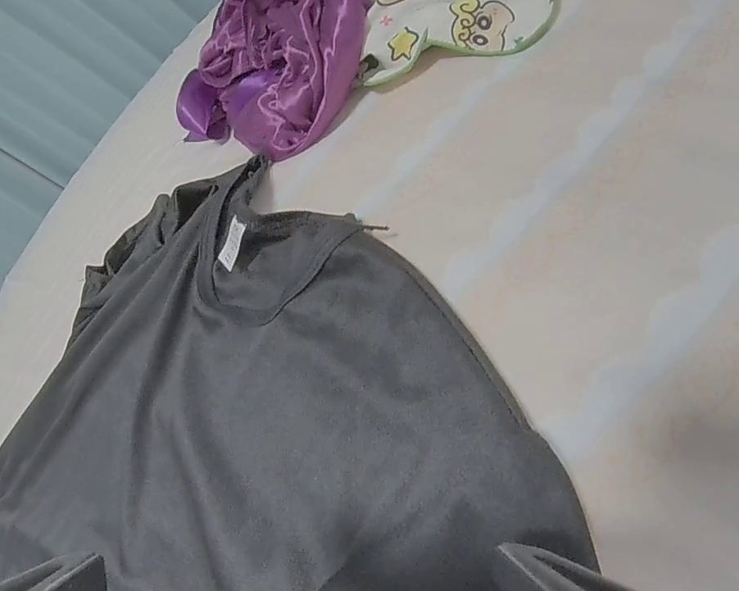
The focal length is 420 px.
Does the camera see point (451, 533) from a shorter distance than point (64, 527)? Answer: Yes
Is point (10, 85) at a shallower depth than point (52, 144)? Answer: Yes
So how far away from us is point (49, 484) in this picture? Answer: 27.4 cm
How far away from the viewer does point (584, 406) sit? Answer: 12.7 cm
Between point (584, 406) and point (10, 85), what's the distance? Answer: 174.5 cm
depth of point (483, 499) Answer: 12.5 cm
How far from point (483, 499) is point (64, 527)? Answer: 29.6 cm
